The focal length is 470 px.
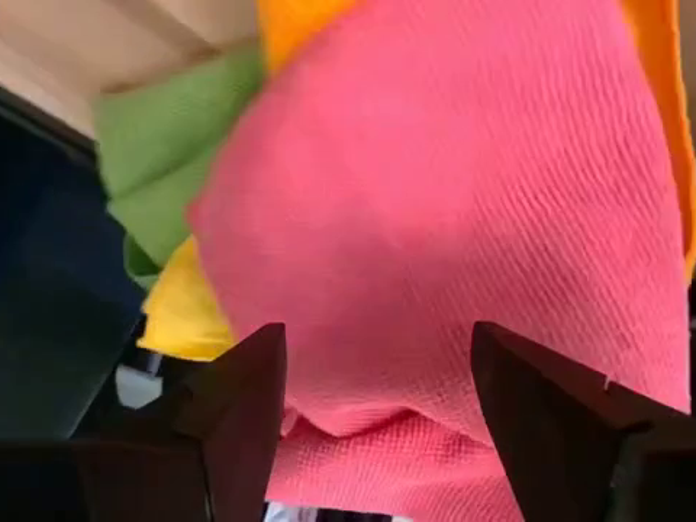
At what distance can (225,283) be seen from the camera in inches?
6.15

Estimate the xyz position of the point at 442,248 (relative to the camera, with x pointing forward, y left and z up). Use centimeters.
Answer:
(12.9, -2.6, 0.3)

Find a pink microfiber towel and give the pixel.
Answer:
[450,218]

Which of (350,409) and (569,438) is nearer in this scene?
(569,438)

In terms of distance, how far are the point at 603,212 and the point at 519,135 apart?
0.090ft

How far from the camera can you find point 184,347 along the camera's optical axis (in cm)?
25.5

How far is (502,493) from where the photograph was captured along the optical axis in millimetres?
142

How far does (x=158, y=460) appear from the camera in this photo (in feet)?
0.156

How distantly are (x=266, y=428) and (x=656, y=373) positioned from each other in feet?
0.314

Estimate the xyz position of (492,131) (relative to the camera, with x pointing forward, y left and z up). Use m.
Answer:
(0.119, -0.036, 0.033)

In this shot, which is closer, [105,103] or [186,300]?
[105,103]

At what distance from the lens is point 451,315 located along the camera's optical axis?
0.426 feet

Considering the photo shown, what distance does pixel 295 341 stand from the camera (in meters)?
0.149

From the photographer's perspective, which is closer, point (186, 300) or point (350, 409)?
point (350, 409)

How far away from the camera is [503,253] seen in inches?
4.82

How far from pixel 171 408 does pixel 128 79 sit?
0.172 metres

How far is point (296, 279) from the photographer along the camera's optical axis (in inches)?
5.75

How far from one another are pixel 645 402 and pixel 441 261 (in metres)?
0.067
